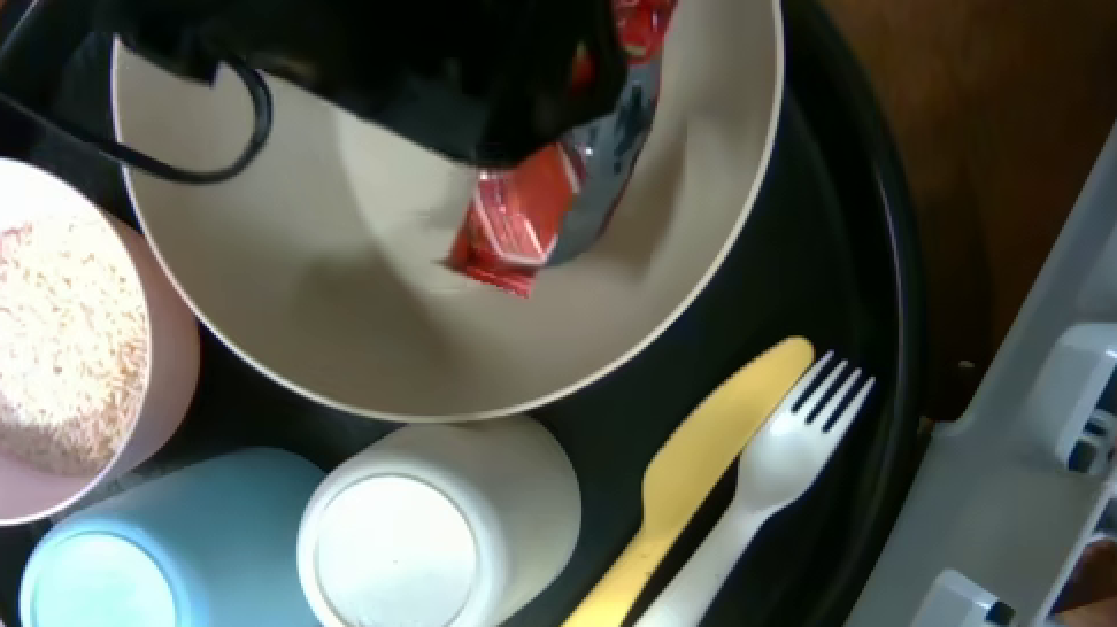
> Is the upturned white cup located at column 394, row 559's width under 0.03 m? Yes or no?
no
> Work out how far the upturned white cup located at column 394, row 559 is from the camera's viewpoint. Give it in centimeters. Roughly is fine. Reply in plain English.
The upturned white cup located at column 394, row 559 appears at a camera distance of 19 cm.
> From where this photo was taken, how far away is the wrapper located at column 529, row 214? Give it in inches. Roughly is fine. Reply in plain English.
From the lens, the wrapper located at column 529, row 214 is about 8 in away.
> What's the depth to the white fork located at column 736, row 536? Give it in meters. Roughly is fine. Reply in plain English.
From the lens, the white fork located at column 736, row 536 is about 0.25 m away.
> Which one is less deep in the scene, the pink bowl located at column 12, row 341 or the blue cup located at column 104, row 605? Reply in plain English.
The pink bowl located at column 12, row 341 and the blue cup located at column 104, row 605 differ in depth, and the closer of them is the blue cup.
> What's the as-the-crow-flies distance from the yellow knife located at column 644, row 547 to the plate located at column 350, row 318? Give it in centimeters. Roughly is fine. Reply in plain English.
The distance from the yellow knife located at column 644, row 547 to the plate located at column 350, row 318 is 13 cm.
